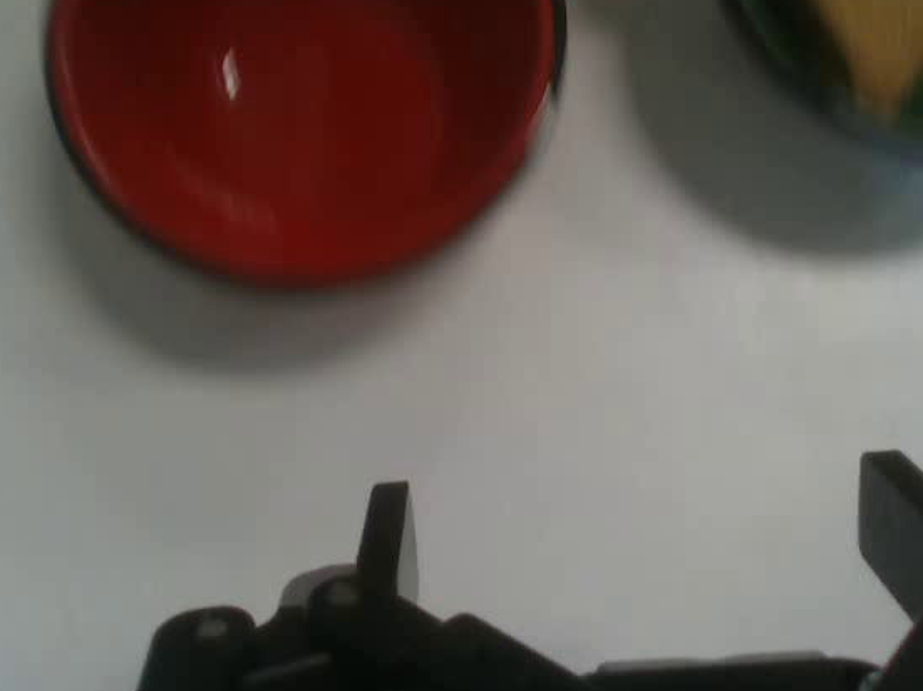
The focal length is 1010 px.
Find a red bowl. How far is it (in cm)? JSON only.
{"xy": [302, 92], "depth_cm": 34.3}
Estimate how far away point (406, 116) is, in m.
0.342
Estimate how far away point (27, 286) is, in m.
0.335
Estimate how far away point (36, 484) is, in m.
0.322
